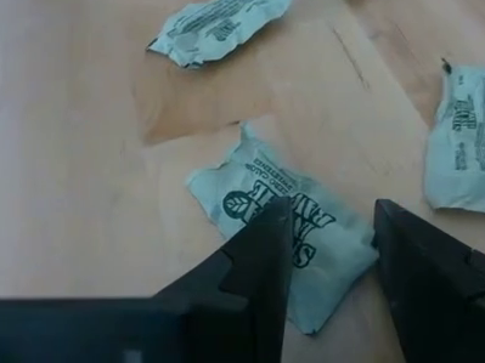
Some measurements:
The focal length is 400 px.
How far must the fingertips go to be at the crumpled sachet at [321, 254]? Around 11 mm to the crumpled sachet at [321, 254].
